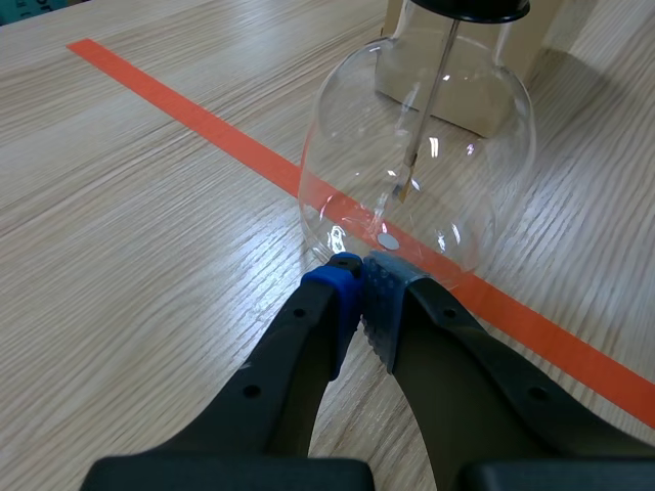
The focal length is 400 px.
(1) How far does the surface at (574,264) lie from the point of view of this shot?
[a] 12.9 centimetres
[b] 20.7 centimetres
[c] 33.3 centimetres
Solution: b
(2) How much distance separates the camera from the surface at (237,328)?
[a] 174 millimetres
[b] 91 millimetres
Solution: a
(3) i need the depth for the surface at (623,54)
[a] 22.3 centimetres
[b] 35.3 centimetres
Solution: b
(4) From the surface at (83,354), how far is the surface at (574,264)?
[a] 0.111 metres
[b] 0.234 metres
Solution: b
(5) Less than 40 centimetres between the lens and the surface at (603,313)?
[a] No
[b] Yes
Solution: b
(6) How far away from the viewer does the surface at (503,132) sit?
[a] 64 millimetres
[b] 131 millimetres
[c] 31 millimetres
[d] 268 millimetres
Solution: d
